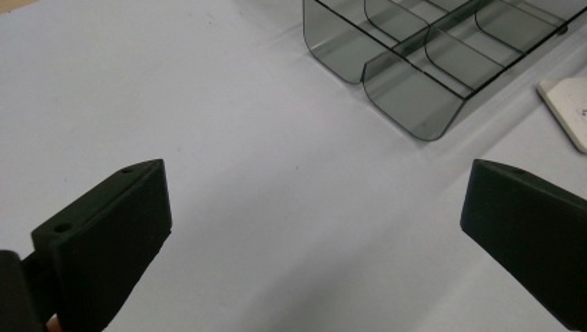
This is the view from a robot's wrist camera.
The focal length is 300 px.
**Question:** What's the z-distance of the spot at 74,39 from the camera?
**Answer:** 242 mm

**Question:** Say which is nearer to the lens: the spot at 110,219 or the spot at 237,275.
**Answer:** The spot at 110,219

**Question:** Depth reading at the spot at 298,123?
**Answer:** 193 mm

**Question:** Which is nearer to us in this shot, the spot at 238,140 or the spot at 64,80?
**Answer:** The spot at 238,140

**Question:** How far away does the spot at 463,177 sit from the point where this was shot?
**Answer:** 170 mm

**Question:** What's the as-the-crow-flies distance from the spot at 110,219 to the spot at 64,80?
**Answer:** 214 mm

